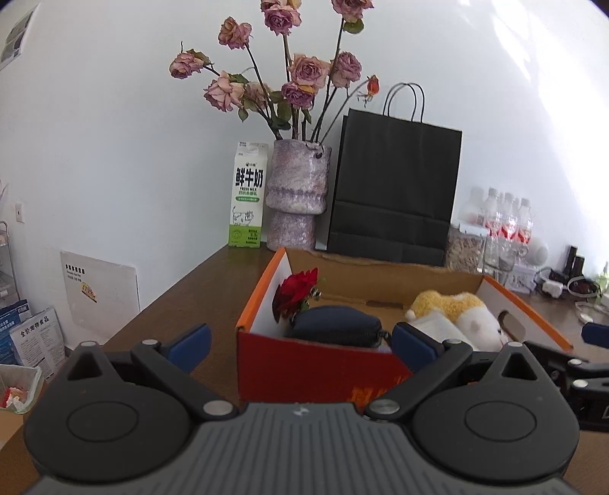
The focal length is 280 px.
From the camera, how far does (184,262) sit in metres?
0.771

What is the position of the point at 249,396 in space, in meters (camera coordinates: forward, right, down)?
(0.206, -0.042, 0.114)

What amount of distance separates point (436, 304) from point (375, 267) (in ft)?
0.359

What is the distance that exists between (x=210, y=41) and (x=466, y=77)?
0.700 meters

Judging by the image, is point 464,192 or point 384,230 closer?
point 384,230

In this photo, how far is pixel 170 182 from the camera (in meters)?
0.713

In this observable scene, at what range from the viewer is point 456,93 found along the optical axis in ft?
1.868

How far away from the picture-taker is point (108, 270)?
81.1 centimetres

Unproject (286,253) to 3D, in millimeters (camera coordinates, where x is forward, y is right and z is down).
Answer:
(402, -22, -2)

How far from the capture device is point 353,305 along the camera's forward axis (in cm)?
40.9

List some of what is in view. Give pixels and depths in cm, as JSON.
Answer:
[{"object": "dark blue pouch", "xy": [335, 326], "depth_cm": 19.9}, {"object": "milk carton", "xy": [246, 194], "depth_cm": 60.3}, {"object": "cardboard box", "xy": [305, 371], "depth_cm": 18.9}, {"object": "wooden table", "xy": [213, 282], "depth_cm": 43.8}]

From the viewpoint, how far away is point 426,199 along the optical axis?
551 millimetres

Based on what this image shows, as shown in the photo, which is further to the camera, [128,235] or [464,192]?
[128,235]

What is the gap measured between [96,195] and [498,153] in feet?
4.009

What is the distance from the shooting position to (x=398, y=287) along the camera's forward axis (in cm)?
40.9

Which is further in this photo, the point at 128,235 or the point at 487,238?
the point at 128,235

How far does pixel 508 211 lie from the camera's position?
604mm

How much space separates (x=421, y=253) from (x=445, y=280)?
188 mm
